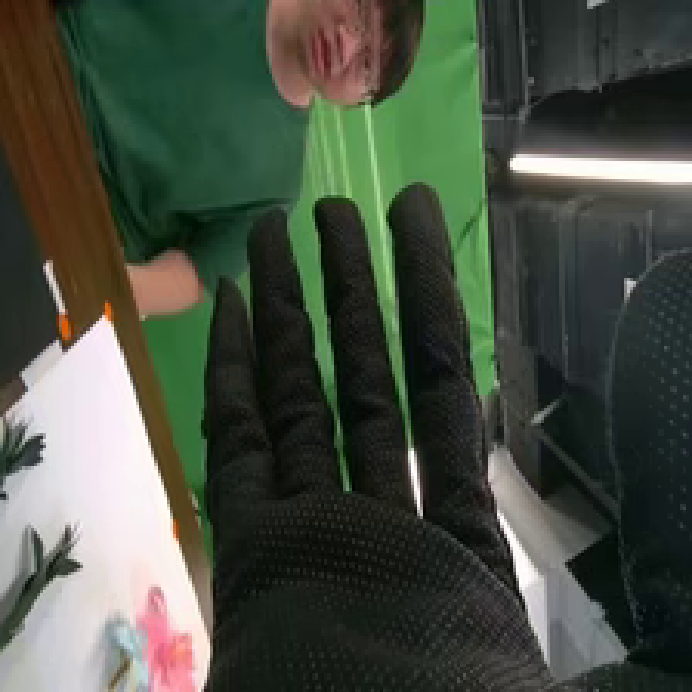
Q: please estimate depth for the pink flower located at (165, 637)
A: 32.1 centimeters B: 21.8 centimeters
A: A
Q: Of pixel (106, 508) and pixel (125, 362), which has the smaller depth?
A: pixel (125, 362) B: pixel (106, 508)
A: B
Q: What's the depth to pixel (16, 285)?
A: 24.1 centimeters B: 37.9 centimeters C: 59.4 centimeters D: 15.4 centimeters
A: A
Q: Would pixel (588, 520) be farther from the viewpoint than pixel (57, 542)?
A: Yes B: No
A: A
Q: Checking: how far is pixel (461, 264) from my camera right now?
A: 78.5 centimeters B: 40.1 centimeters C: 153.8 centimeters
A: C
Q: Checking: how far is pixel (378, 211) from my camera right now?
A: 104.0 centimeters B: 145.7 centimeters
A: B
